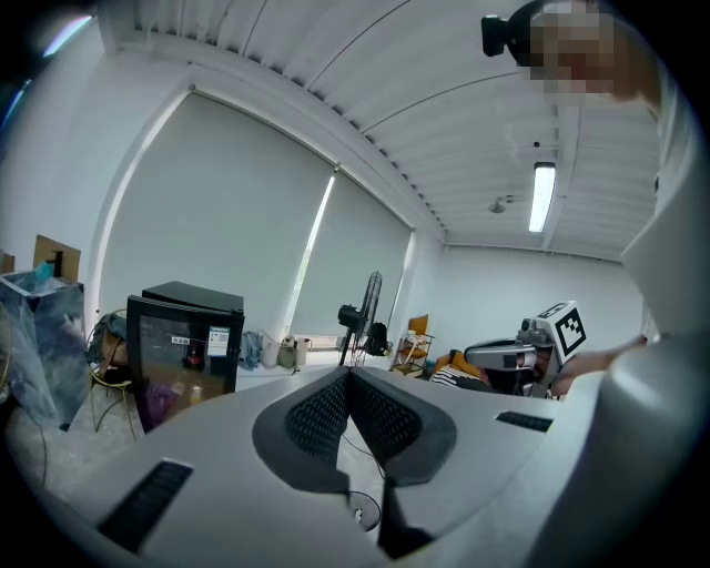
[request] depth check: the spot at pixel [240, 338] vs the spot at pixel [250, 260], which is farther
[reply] the spot at pixel [250, 260]
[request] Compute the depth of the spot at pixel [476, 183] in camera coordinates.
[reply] 1.65 m
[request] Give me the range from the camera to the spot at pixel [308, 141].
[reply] 1.36 m
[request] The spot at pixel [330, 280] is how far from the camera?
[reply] 1.89 m
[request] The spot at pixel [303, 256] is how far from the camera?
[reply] 1.64 m
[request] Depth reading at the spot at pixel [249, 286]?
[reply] 1.36 m
